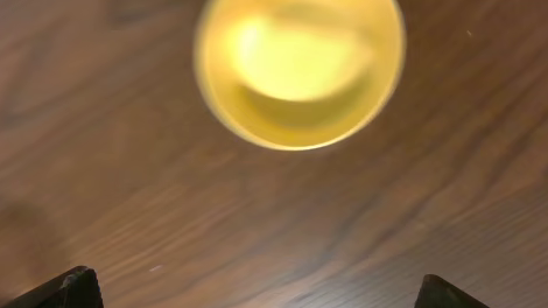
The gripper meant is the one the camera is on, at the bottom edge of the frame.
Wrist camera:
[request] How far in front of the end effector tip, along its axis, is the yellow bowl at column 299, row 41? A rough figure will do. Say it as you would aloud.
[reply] eight inches
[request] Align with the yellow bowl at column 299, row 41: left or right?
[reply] right
